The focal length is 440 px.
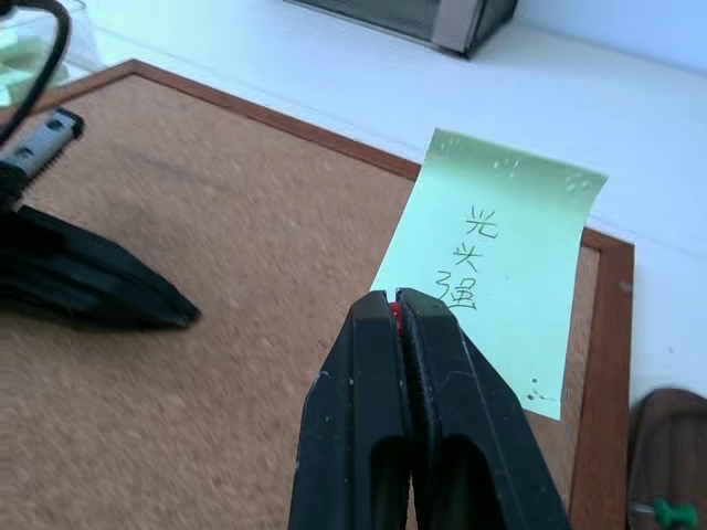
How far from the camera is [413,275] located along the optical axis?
0.118 m

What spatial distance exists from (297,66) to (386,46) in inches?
4.47

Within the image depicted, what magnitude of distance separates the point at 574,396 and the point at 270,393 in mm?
128

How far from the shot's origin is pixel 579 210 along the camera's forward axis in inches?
5.49

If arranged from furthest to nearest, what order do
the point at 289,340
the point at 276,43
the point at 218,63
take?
1. the point at 276,43
2. the point at 218,63
3. the point at 289,340

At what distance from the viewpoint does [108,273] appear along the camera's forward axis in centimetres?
16.5

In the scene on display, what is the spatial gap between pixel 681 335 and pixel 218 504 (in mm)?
239

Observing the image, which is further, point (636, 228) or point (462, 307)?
point (636, 228)

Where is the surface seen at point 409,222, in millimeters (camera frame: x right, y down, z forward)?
(18, -13, 128)

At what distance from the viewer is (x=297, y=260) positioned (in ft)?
0.720

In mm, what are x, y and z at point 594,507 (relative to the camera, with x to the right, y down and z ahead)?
(87, 85, 150)

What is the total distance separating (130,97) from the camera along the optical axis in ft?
1.017

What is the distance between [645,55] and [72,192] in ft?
2.134

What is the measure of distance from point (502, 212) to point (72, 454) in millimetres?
163

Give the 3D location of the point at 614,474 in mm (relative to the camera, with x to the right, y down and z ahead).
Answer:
(100, 78, 159)

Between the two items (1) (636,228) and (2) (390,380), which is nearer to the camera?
(2) (390,380)

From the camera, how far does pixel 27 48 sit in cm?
28.2

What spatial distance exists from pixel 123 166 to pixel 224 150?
0.061m

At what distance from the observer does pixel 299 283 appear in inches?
8.23

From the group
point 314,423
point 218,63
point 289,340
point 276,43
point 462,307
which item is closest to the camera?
point 314,423

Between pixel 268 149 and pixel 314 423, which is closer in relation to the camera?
pixel 314 423

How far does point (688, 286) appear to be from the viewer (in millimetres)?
253

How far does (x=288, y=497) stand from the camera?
0.143 m
